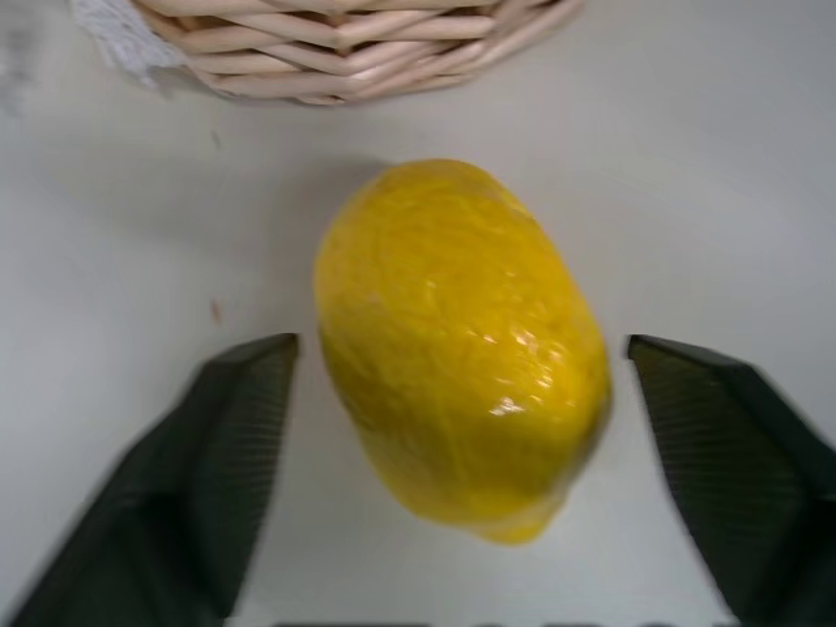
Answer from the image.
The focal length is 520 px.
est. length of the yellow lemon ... 7 centimetres
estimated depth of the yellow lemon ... 8 centimetres
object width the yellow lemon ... 5 centimetres
